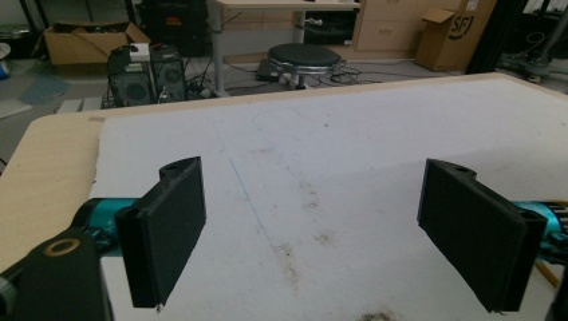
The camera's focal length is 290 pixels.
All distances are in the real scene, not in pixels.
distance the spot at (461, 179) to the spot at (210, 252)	0.191 meters
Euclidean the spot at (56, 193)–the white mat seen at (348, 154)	0.312 meters
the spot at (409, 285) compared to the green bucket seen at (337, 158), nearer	not in this picture
